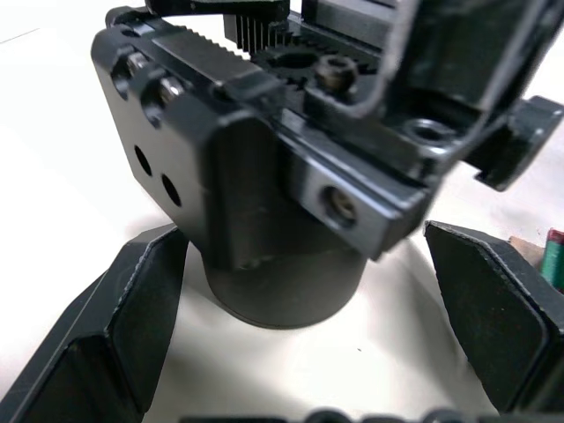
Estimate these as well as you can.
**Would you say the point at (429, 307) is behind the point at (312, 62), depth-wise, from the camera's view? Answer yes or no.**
yes

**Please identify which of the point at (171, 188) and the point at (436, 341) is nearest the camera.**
the point at (171, 188)

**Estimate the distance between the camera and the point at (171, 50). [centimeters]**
6.3 cm

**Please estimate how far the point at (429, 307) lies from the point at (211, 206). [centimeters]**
7.6 cm

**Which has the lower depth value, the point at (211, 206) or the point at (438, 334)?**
the point at (211, 206)

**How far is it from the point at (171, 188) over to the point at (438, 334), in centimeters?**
8.1 cm

